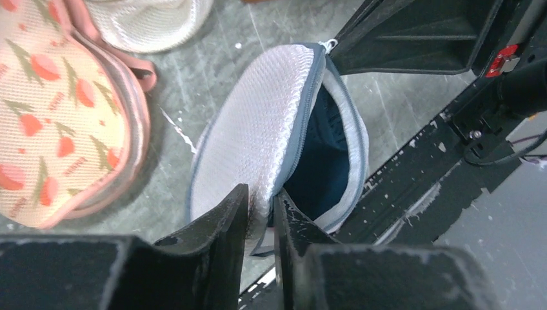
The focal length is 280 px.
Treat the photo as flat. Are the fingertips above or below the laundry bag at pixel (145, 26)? In the photo, the fingertips are below the laundry bag at pixel (145, 26).
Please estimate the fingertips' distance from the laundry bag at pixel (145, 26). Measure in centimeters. I estimate 25.0 centimeters.
